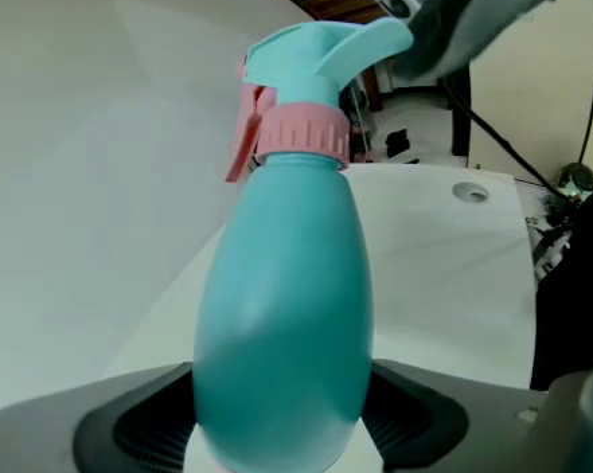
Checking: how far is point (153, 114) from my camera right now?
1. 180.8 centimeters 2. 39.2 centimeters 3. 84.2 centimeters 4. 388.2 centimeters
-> 3
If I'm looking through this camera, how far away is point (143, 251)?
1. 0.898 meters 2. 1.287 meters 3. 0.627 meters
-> 1
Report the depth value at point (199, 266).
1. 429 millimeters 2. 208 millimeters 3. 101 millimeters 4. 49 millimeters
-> 1
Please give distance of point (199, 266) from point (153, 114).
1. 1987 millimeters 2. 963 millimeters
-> 2
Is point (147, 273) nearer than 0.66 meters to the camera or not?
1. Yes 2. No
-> 2
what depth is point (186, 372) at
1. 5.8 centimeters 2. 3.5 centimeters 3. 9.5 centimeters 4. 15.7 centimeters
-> 1
